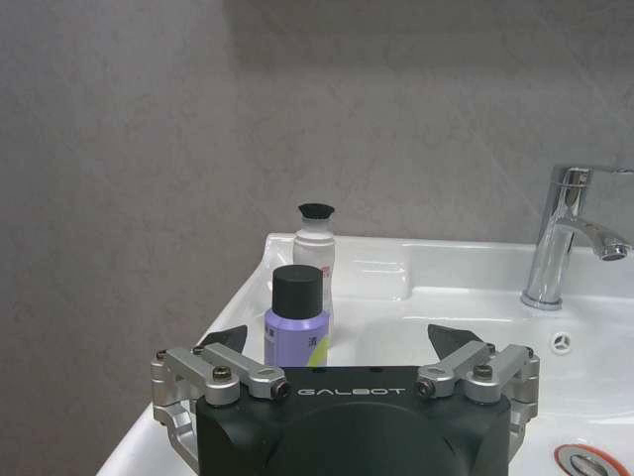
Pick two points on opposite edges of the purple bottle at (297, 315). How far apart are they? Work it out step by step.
True size: about 4.2 cm
Endpoints: (264, 315), (328, 315)
Size in pixels = 328 - 264 = 64 px
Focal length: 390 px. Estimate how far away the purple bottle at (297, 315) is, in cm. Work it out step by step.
Depth = focal length * true size / size in pixels = 390 * 4.2 / 64 = 25.6 cm
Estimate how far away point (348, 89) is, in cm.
54.9
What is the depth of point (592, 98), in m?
0.53
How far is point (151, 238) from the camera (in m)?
0.64
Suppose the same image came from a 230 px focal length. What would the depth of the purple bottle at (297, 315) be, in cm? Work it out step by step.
Depth = focal length * true size / size in pixels = 230 * 4.2 / 64 = 15.1 cm
